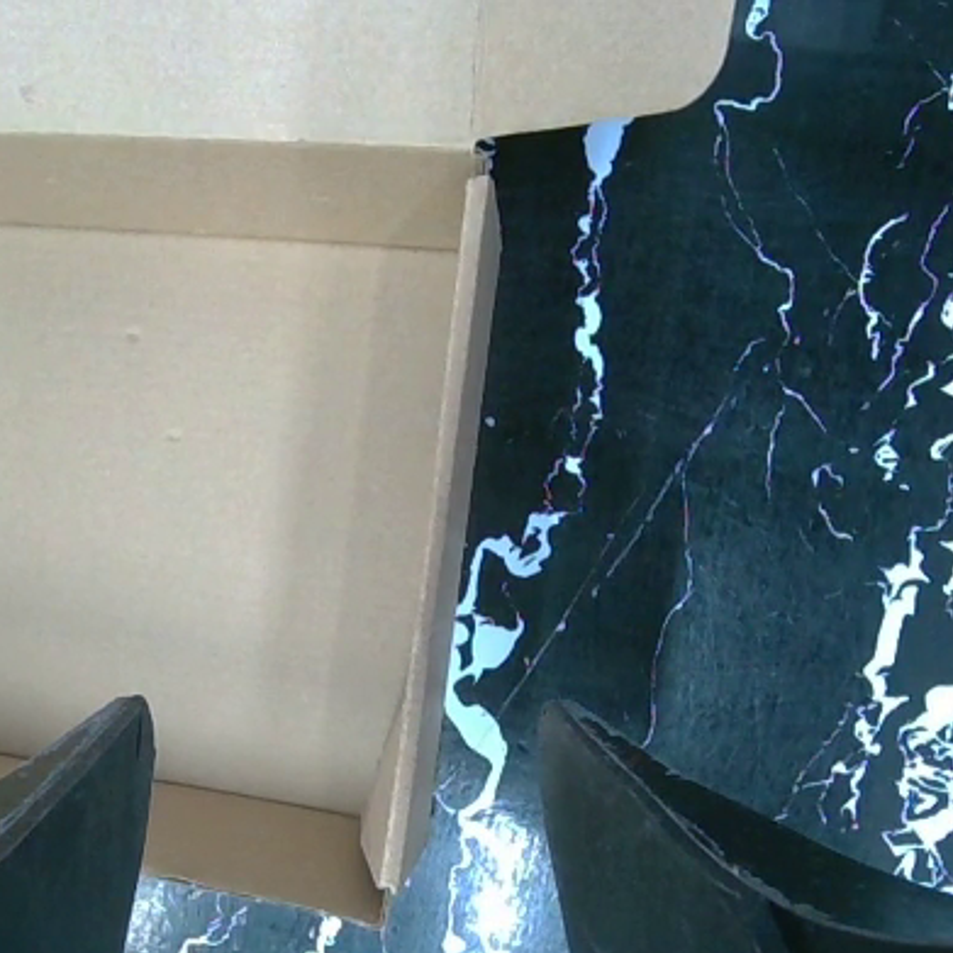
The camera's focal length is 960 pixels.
Is it true that the lid seen at (276,71) is anywhere but the left half of the image?
1. no
2. yes
1

If the photo were mistakenly rotated 180 degrees and then flipped top-to-bottom, which side of centre would the paper box seen at (37,342) be on, right or left?
1. right
2. left
1

